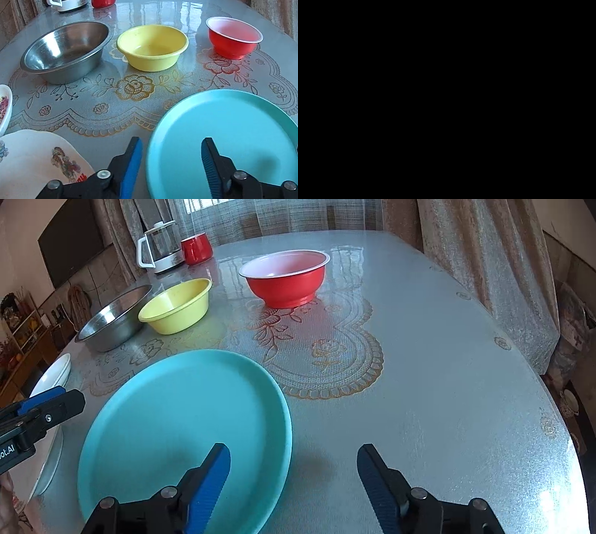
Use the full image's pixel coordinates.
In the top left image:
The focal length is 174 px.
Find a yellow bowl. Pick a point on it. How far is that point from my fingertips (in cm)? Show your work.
Where the fingertips would meet: at (170, 140), depth ≈ 13.1 cm
Yellow bowl: at (153, 48), depth ≈ 31.8 cm
Ahead = object depth - fingertip depth = 31.8 - 13.1 = 18.7 cm
Right of the fingertips ≈ -3.4 cm
Down from the fingertips ≈ -12.3 cm
Distance = sqrt(ahead^2 + right^2 + down^2) = sqrt(18.7^2 + (-3.4)^2 + (-12.3)^2) = 22.6 cm
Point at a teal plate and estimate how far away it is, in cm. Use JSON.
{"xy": [231, 152], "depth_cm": 17.9}
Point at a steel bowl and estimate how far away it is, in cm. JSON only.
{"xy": [68, 51], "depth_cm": 29.9}
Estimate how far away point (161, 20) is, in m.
0.437
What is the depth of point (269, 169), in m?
0.162
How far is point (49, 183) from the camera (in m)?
0.063
